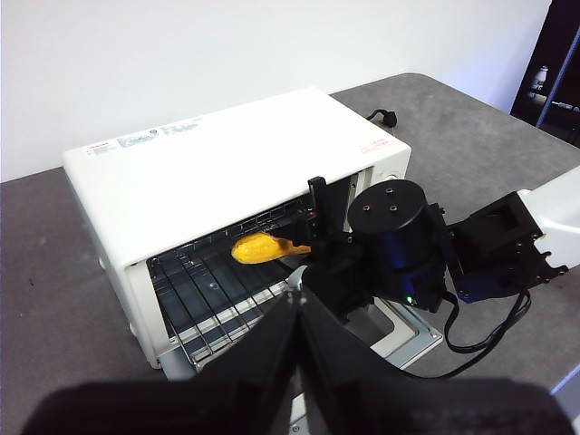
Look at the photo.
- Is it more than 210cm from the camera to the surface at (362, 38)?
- nope
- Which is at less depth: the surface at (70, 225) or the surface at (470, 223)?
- the surface at (470, 223)
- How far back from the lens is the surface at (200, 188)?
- ~42.8cm
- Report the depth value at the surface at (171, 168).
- ~45.4cm
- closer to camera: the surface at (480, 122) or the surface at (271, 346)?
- the surface at (271, 346)
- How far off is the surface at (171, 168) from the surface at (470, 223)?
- ~30.9cm
